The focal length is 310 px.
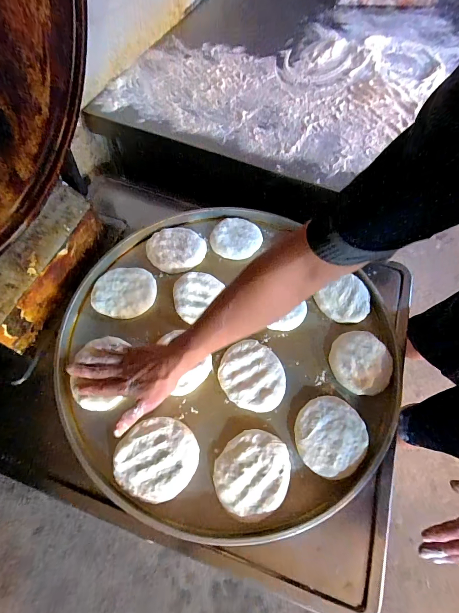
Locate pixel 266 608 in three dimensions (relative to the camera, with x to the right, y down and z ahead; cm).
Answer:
(12.1, 98.5, 101.2)

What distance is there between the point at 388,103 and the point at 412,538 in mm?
1346

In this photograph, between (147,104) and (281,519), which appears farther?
(147,104)

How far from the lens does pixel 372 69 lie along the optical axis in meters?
0.806

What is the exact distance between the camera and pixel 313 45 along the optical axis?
0.853 metres

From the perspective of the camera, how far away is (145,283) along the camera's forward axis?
0.565m

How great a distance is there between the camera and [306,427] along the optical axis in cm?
48.4

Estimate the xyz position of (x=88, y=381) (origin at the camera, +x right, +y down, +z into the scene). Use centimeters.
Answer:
(-21.8, 11.5, 47.9)

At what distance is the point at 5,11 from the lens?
0.357 m

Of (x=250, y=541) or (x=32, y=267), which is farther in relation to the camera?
(x=32, y=267)

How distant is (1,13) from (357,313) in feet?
2.124

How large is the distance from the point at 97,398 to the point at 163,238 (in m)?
0.325

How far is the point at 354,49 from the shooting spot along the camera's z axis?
0.837 metres

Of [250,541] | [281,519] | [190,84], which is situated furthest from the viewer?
[190,84]

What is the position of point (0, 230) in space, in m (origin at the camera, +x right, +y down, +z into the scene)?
(-0.337, -0.112, 0.457)

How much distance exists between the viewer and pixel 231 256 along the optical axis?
62.3 centimetres

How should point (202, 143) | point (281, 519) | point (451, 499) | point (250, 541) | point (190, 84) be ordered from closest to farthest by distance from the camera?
point (250, 541)
point (281, 519)
point (202, 143)
point (190, 84)
point (451, 499)

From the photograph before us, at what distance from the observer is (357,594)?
0.437 m

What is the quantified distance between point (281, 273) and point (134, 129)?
1.846ft

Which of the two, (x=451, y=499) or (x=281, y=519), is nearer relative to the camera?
(x=281, y=519)

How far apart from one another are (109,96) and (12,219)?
44.3 cm

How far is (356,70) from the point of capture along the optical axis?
80.1 centimetres

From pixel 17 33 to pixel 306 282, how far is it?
18.21 inches
